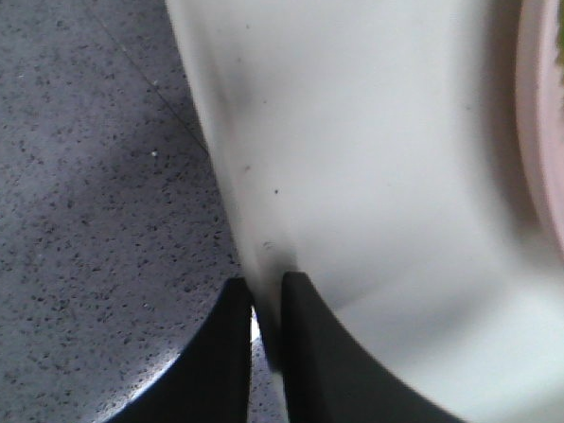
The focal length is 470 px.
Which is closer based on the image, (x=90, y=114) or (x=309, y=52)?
(x=309, y=52)

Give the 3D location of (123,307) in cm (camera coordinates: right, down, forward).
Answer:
(-8.9, 5.4, 26.3)

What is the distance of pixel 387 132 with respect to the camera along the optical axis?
12.7cm

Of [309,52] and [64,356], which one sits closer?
[309,52]

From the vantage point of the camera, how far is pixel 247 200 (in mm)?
125

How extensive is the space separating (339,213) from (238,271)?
156 mm

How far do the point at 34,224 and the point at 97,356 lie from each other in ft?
0.267

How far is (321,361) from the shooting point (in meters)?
0.079

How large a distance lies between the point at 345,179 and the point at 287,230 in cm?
2.1

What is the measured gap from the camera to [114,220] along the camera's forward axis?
10.38 inches

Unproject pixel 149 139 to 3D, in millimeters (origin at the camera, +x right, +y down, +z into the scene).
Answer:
(-76, -42, 266)

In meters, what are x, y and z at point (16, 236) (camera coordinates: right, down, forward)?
(-0.147, 0.014, 0.256)

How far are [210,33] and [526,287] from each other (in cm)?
11.9

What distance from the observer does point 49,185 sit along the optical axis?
258 millimetres

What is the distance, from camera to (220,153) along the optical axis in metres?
0.128

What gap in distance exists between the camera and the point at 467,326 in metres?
0.148

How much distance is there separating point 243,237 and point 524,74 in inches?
3.25

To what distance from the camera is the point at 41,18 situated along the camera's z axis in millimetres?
258

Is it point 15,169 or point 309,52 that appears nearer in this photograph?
point 309,52

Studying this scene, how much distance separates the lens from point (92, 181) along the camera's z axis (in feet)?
0.859

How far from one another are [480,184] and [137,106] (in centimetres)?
20.9
